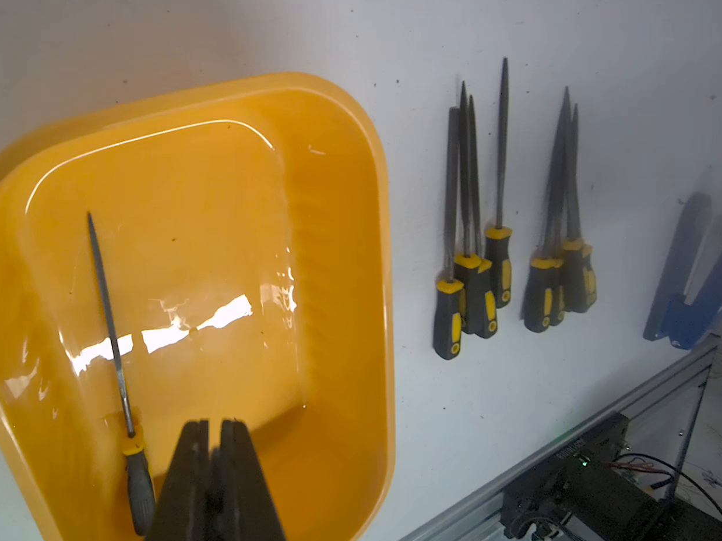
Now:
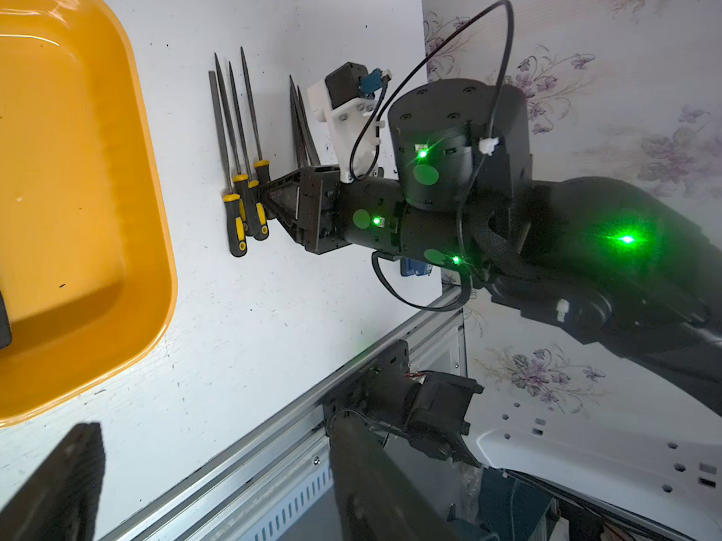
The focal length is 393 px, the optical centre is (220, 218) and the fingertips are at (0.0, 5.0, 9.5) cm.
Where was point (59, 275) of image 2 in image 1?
[230, 413]
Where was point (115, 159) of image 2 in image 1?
[315, 275]
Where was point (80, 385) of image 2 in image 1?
out of view
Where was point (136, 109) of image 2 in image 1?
[376, 231]
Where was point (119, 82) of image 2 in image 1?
[353, 193]
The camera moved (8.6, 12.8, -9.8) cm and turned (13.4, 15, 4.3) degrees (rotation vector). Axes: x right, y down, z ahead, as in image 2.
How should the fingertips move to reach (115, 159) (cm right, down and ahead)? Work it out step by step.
Same point in image 1: (315, 275)
Lens distortion: small
Without the rotation = (315, 275) rotated by (-13.4, -15, -4.3) degrees = (220, 367)
Parallax in y = 367 - 159 = 208 px
Pixels from centre = 367 - 218 = 149 px
Depth = (focal length * move down - pixels from centre * move ahead) / parallax = (393 * 12.8 - 149 * (-9.8)) / 208 = (5030.4 - (-1460.2)) / 208 = 6490.6 / 208 = 31.2 cm
Right of the camera ≈ -8.4 cm
Down from the camera ≈ -4.4 cm
From the fingertips = (right, down, depth) - fingertips = (-8.4, -4.4, 31.2) - (0.0, 5.0, 9.5) = (-8.4, -9.4, 21.7) cm
Would closing now pinch that exact spot? no
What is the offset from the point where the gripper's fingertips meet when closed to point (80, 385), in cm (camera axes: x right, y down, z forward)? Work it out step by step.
Same point in image 1: out of view, so can't triangulate
Depth ≈ 26.0 cm
Right of the camera ≈ -9.3 cm
Down from the camera ≈ 10.3 cm
From the fingertips = (right, down, depth) - fingertips = (-9.3, 10.3, 26.0) - (0.0, 5.0, 9.5) = (-9.3, 5.3, 16.5) cm
Would closing now pinch that exact spot? no
